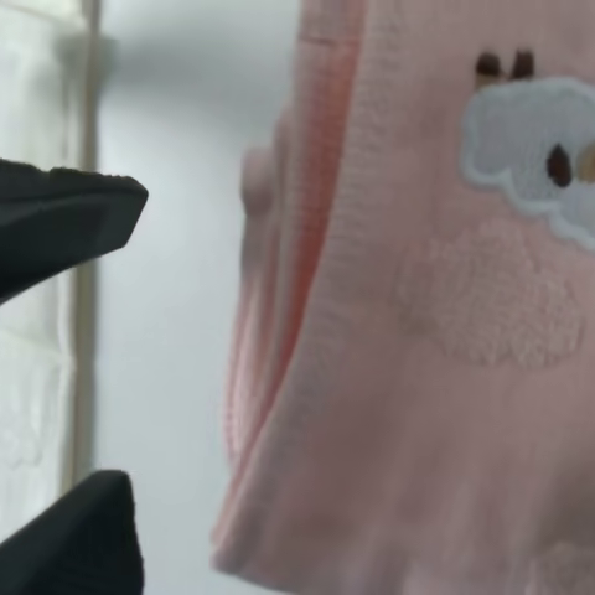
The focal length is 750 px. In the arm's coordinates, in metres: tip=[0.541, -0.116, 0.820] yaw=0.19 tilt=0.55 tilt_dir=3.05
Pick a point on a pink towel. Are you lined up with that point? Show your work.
Pink towel: pixel (501, 294)
Going straight down, the gripper lands at: (464, 410)
Offset right in the image ≈ 0.005 m
Offset up in the image ≈ 0.024 m
Image right, in the arm's axes = (cos(yaw), sin(yaw)) = (cos(0.19), sin(0.19)) = (0.982, 0.189)
Image up, in the arm's axes = (-sin(yaw), cos(yaw)) = (-0.189, 0.982)
Move = offset right * image right + offset up * image up = 0.005 * (0.982, 0.189) + 0.024 * (-0.189, 0.982) = (0.000, 0.025) m
New position = tip + move = (0.541, -0.116) + (0.000, 0.025) = (0.541, -0.091) m
Distance to move = sqrt(0.000^2 + 0.025^2) = 0.025 m
Lined up (within 0.02 m)? 0.025 >= 0.02, so no
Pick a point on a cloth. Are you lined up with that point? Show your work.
Cloth: pixel (25, 105)
Going straight down, the gripper lands at: (464, 410)
Offset right in the image ≈ -0.172 m
Offset up in the image ≈ 0.057 m
Image right, in the arm's axes = (cos(yaw), sin(yaw)) = (cos(0.19), sin(0.19)) = (0.982, 0.189)
Image up, in the arm's axes = (-sin(yaw), cos(yaw)) = (-0.189, 0.982)
Move = offset right * image right + offset up * image up = -0.172 * (0.982, 0.189) + 0.057 * (-0.189, 0.982) = (-0.180, 0.023) m
New position = tip + move = (0.541, -0.116) + (-0.180, 0.023) = (0.361, -0.093) m
Distance to move = sqrt((-0.180)^2 + 0.023^2) = 0.181 m
Lined up (within 0.02 m)? 0.181 >= 0.02, so no
